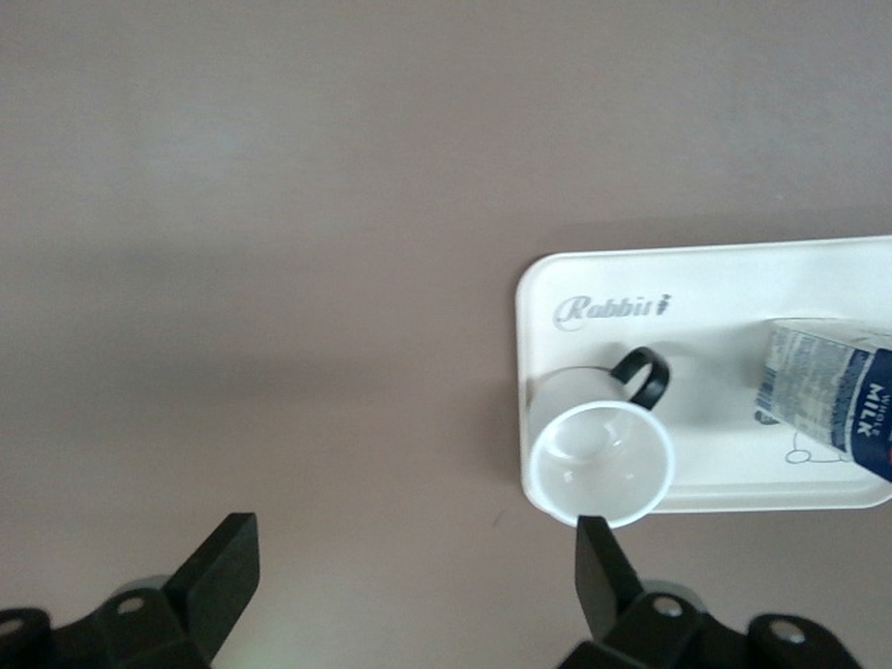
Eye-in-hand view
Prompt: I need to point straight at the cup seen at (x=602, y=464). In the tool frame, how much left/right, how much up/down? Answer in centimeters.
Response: right: 13.5, down: 6.4

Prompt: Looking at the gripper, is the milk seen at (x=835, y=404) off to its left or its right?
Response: right

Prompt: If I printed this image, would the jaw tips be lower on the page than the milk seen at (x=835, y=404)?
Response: yes

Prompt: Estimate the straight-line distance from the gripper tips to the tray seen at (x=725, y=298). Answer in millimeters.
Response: 340

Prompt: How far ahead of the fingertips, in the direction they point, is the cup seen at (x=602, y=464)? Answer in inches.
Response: 10.8

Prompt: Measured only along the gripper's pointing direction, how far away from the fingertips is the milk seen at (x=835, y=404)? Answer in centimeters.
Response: 16.1

